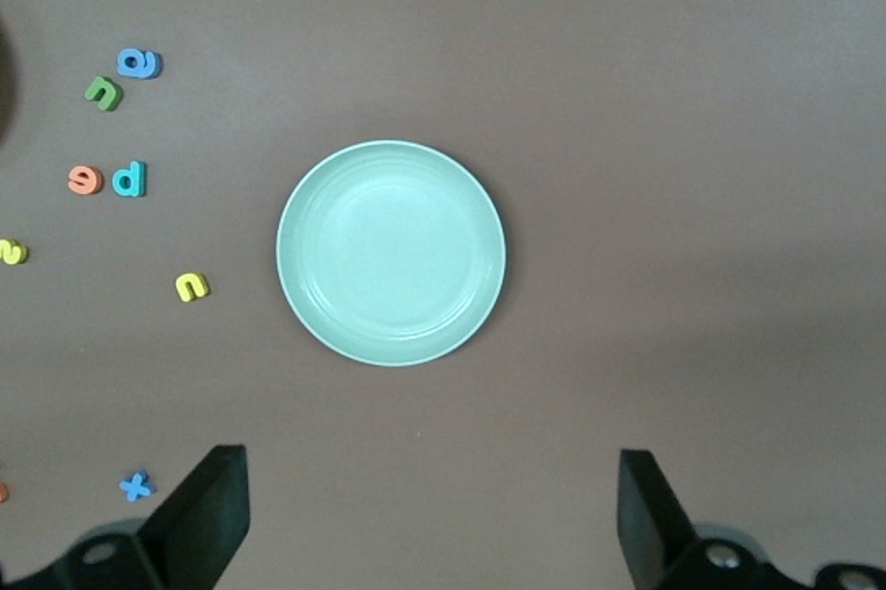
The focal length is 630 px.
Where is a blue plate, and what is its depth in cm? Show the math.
Location: (390, 240)
Opposite edges: (310, 172), (472, 335)
Span in the image = sqrt((472 - 310)^2 + (335 - 172)^2) = 230 px
Real span: about 19.9 cm
Depth = focal length * real span / span in the image = 630 * 19.9 / 230 = 54.5 cm
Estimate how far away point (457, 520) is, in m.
0.607
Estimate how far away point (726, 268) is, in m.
0.565
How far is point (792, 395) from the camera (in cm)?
58.0
